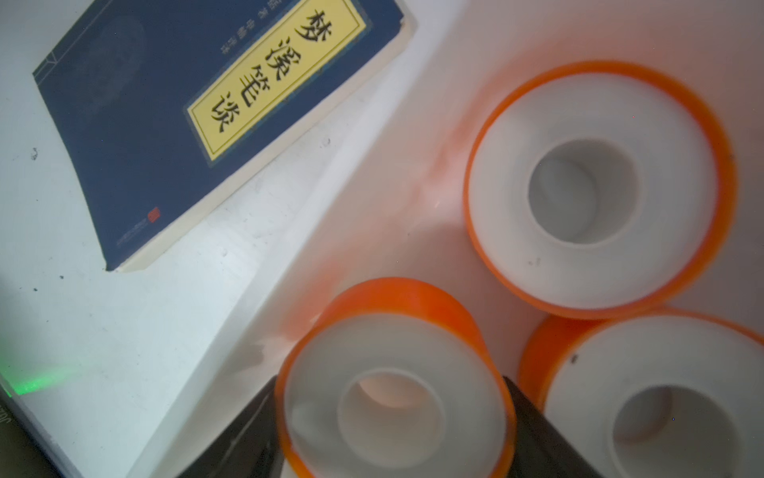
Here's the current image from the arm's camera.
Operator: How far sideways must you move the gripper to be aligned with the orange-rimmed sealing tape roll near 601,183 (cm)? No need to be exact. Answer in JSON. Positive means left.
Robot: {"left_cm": -7}
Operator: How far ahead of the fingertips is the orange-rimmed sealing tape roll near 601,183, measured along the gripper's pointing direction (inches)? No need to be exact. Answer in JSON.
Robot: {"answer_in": 1}
